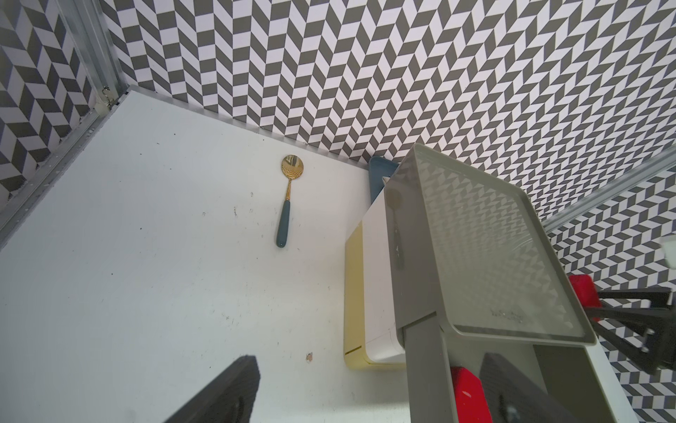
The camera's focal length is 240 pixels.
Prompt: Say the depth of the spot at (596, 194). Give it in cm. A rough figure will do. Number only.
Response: 74

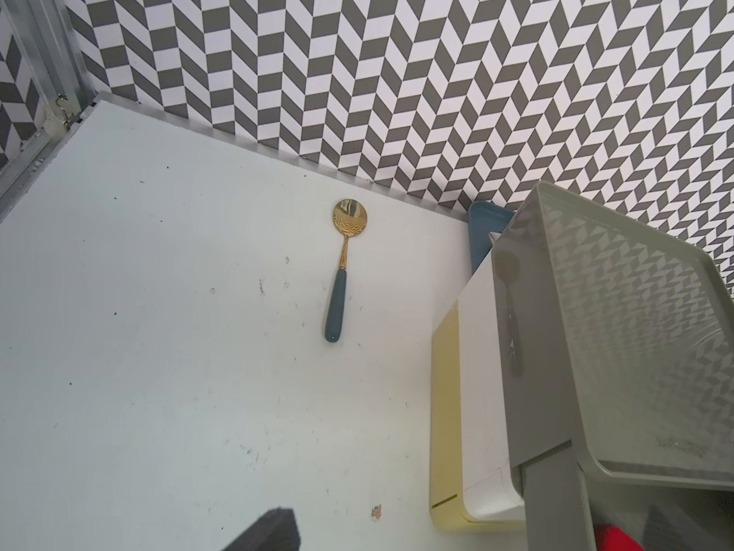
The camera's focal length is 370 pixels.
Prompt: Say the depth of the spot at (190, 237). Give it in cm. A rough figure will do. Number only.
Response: 44

